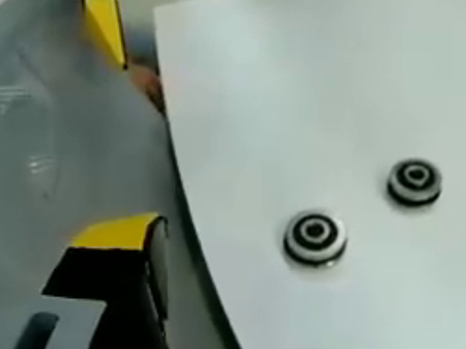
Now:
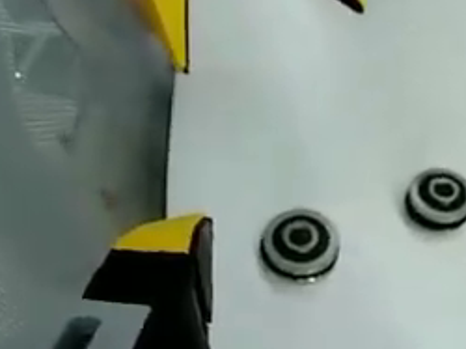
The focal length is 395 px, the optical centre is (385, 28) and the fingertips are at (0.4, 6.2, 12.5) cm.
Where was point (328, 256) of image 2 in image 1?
[339, 243]
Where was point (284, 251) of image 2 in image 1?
[303, 243]
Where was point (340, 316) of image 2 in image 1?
[357, 288]
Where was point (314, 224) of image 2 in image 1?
[324, 220]
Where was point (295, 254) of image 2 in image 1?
[312, 245]
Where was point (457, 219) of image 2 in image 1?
[430, 196]
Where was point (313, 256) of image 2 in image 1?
[326, 245]
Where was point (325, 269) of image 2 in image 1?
[337, 254]
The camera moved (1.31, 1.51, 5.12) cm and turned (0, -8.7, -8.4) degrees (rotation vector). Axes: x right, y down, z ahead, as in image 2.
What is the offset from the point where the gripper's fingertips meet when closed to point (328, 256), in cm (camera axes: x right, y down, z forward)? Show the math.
Same point in image 1: (339, 243)
Lens distortion: too large to triangulate
Depth by eye ≈ 18.3 cm
Right of the camera ≈ -3.0 cm
Down from the camera ≈ 12.1 cm
From the fingertips = (right, down, depth) - fingertips = (-3.0, 12.1, 18.3) - (0.4, 6.2, 12.5) = (-3.4, 5.9, 5.8) cm
Between the fingers? no
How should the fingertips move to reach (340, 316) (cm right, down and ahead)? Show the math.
Same point in image 1: (357, 288)
Lens distortion: too large to triangulate
Depth by eye ≈ 16.7 cm
Right of the camera ≈ -2.4 cm
Down from the camera ≈ 15.2 cm
From the fingertips = (right, down, depth) - fingertips = (-2.4, 15.2, 16.7) - (0.4, 6.2, 12.5) = (-2.8, 9.0, 4.2) cm
Between the fingers? no
